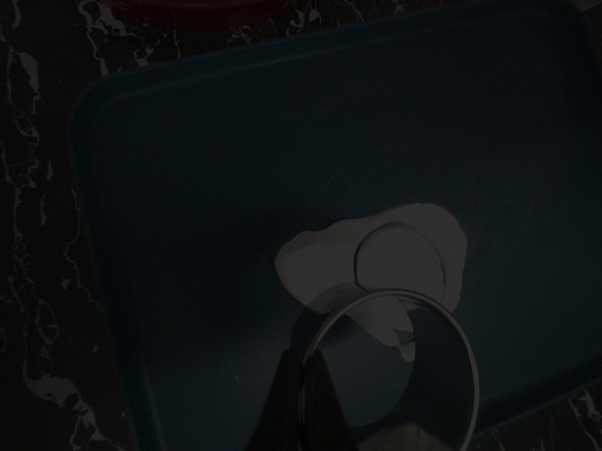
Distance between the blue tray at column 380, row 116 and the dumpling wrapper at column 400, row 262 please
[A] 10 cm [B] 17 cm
A
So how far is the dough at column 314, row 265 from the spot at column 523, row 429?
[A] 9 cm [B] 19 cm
B
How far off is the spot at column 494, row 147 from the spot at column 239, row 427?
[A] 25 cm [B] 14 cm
A
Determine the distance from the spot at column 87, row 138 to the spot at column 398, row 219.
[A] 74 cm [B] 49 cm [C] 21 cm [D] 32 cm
C
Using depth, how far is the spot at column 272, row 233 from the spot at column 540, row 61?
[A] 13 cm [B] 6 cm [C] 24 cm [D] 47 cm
C
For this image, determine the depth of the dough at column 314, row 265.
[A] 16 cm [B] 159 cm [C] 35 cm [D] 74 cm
A
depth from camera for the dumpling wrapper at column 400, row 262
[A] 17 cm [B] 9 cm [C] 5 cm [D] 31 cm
A
